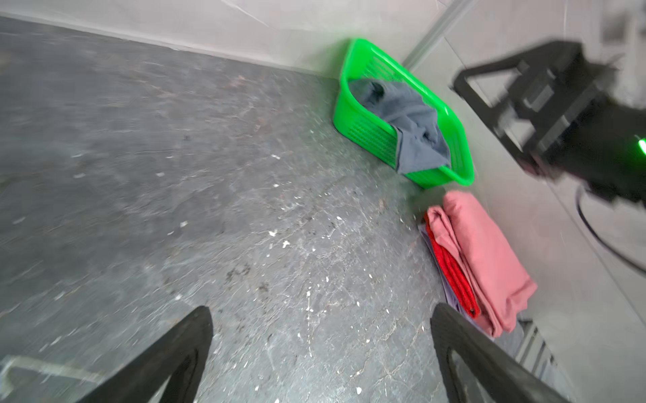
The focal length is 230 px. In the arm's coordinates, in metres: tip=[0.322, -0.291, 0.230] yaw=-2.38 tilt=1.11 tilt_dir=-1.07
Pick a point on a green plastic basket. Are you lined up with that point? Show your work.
Green plastic basket: at (357, 123)
Spot straight below the gripper: (231, 340)
Gap right in the picture: about 0.158 m
Gap up in the picture: about 0.344 m
Picture right, in the arm's axes = (cos(yaw), sin(yaw)) = (cos(-2.38), sin(-2.38)) = (-0.724, -0.690)
Picture up, in the arm's axes = (-sin(yaw), cos(yaw)) = (0.690, -0.724)
Move = gap right * picture right + gap up * picture up = 0.158 * (-0.724, -0.690) + 0.344 * (0.690, -0.724) = (0.123, -0.358) m
New position = tip + move = (0.322, -0.291) + (0.123, -0.358) = (0.445, -0.649) m
Distance to move = sqrt(0.123^2 + (-0.358)^2) = 0.379 m
Lined up (within 0.02 m)? 0.379 >= 0.02, so no
